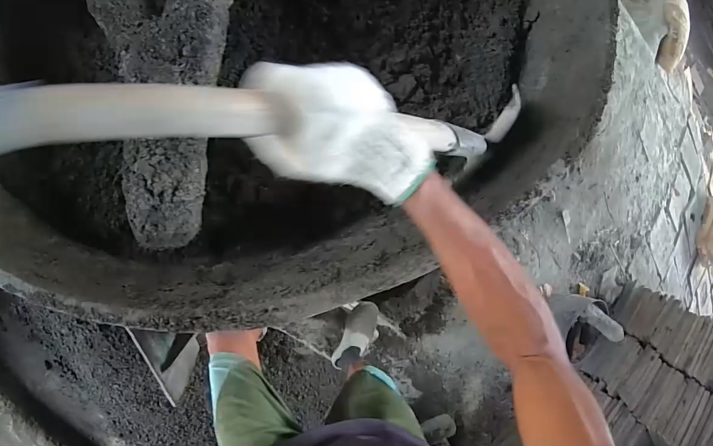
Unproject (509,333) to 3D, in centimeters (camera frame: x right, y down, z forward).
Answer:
(13.8, 9.6, 30.6)

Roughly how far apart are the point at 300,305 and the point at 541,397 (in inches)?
12.11

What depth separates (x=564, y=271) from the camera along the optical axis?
1.652 metres

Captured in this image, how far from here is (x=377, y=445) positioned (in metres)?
0.463

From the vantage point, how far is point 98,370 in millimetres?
1081

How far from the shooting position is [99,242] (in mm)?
568

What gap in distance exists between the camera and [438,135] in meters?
0.424

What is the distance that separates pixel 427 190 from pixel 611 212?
1.979 meters

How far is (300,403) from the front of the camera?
150.2 centimetres

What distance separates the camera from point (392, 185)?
0.284 m

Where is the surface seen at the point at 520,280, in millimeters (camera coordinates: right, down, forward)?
(142, 47, 300)

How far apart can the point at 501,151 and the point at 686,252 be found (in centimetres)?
271.9

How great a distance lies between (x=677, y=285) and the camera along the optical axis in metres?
2.094

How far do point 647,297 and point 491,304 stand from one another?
78.06 inches

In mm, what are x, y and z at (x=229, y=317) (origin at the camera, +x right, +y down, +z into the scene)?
(-157, 114, 434)

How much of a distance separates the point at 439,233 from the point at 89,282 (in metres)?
0.483

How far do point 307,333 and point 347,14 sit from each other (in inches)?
38.05

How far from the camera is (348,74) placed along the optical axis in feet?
0.955

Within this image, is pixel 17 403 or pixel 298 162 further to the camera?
pixel 17 403
